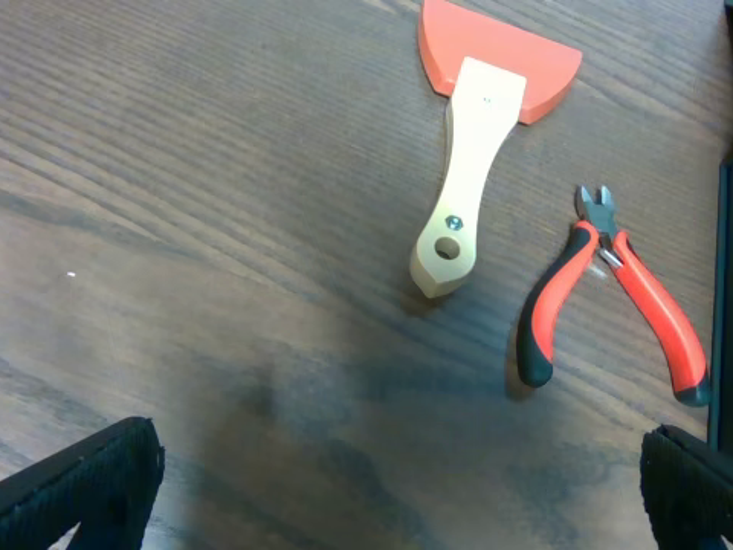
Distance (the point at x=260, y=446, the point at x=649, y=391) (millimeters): 156
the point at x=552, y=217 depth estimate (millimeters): 230
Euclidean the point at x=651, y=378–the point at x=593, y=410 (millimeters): 33
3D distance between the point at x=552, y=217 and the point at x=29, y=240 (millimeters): 218
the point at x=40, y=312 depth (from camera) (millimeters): 185
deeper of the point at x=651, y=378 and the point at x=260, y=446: point at x=651, y=378
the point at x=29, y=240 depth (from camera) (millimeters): 196
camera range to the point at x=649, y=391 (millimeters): 197
